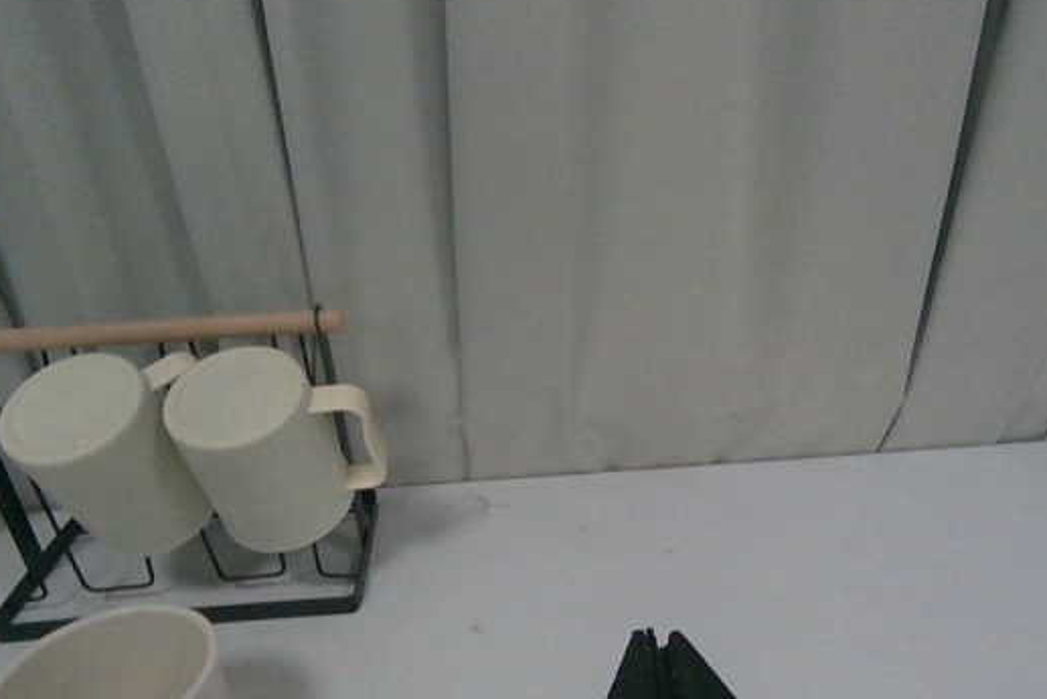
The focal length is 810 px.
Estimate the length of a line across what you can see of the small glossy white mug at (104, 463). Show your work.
Physical span ≈ 11.0 cm
Opposite edges: (92, 353), (113, 546)
Apparent span = √((113 - 92)² + (546 - 353)²) = 194 px
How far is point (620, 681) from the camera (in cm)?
8.7
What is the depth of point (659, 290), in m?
0.548
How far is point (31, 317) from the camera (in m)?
0.519
